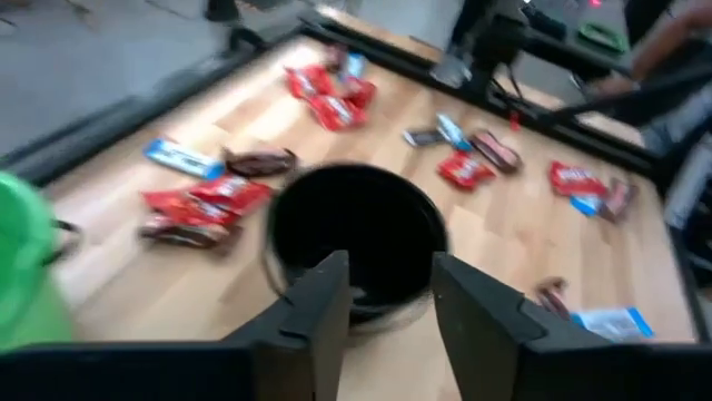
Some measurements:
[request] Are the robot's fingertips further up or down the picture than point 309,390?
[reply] up
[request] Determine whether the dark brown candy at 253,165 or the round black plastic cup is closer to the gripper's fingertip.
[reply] the round black plastic cup
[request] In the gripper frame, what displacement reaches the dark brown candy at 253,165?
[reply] 14.1 cm left; 5.1 cm down; 33.3 cm forward
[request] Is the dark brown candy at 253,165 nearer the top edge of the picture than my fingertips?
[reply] yes
